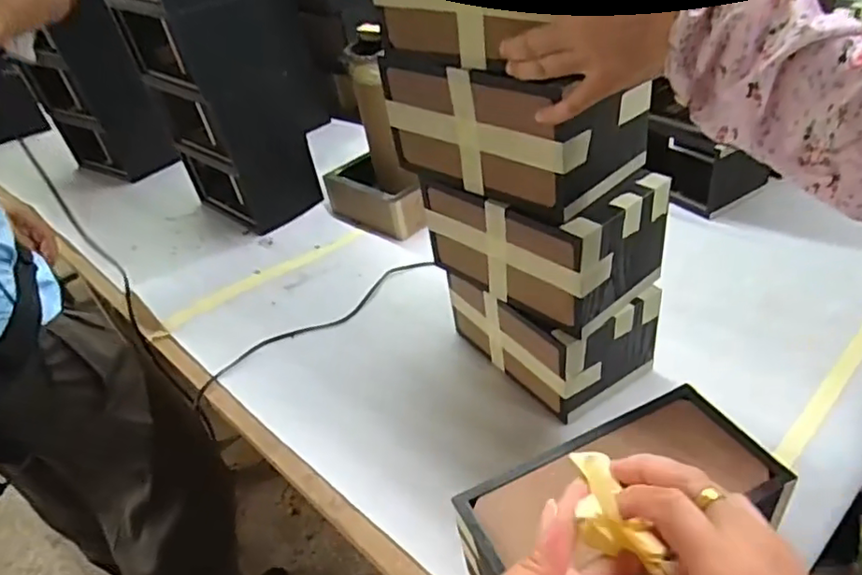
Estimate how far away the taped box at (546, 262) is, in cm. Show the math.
Opposite edges: (433, 250), (665, 239)
Physical span: about 23.7 cm
Span in pixels = sqrt((665 - 433)^2 + (250 - 239)^2) = 232 px
Focal length: about 600 px
Distance = focal length * physical span / span in pixels = 600 * 23.7 / 232 = 61.3 cm
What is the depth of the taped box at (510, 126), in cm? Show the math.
Opposite edges: (387, 114), (645, 149)
Physical span: about 24.3 cm
Span in pixels = sqrt((645 - 387)^2 + (149 - 114)^2) = 260 px
Distance = focal length * physical span / span in pixels = 600 * 24.3 / 260 = 56.1 cm
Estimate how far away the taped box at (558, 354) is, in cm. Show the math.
Opposite edges: (453, 322), (658, 322)
Physical span: about 23.3 cm
Span in pixels = 658 - 453 = 205 px
Distance = focal length * physical span / span in pixels = 600 * 23.3 / 205 = 68.2 cm
